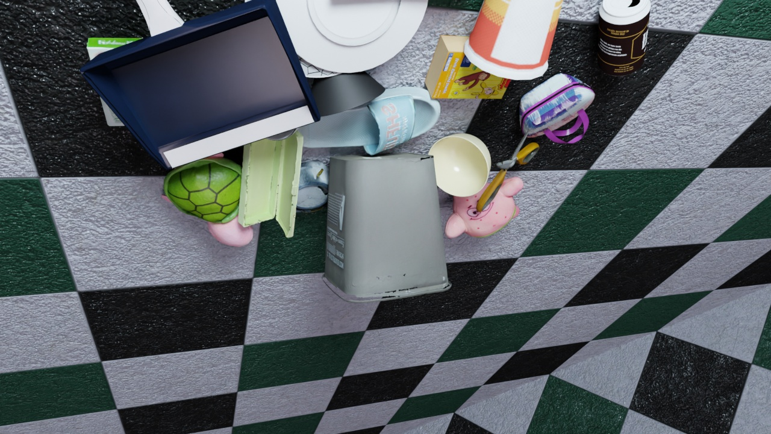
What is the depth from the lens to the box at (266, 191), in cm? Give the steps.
Opposite edges: (296, 131), (286, 236)
Real size parallel to the image plane ≈ 17.0 cm
Size in pixels = √((296 - 286)² + (236 - 131)²) = 105 px
Focal length ≈ 550 px
Depth = focal length × real size / size in pixels = 550 × 17.0 / 105 = 89.0 cm
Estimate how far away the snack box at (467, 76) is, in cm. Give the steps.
Opposite edges: (425, 80), (510, 80)
Real size parallel to the image plane ≈ 13.5 cm
Size in pixels = 510 - 425 = 85 px
Depth = focal length × real size / size in pixels = 550 × 13.5 / 85 = 87.4 cm
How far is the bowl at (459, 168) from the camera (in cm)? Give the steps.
Opposite edges: (460, 133), (460, 197)
Real size parallel to the image plane ≈ 11.7 cm
Size in pixels = 197 - 133 = 64 px
Depth = focal length × real size / size in pixels = 550 × 11.7 / 64 = 100.5 cm
